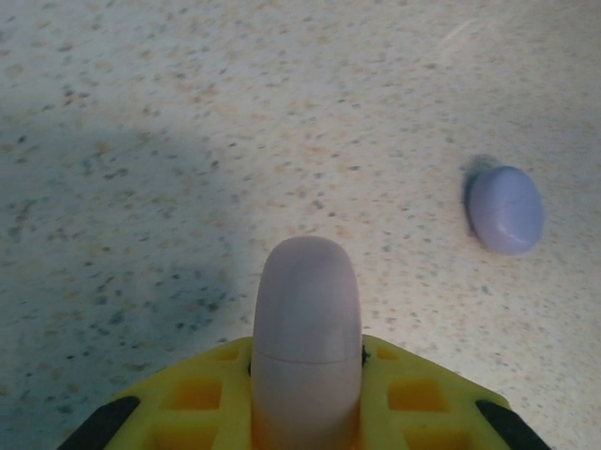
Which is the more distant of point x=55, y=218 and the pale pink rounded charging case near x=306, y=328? point x=55, y=218
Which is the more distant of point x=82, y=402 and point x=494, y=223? point x=494, y=223
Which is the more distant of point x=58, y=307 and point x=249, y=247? point x=249, y=247
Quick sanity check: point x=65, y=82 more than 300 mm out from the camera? Nope
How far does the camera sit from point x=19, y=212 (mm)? 101
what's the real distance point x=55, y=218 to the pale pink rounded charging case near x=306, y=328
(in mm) 86
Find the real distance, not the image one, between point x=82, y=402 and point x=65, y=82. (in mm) 95
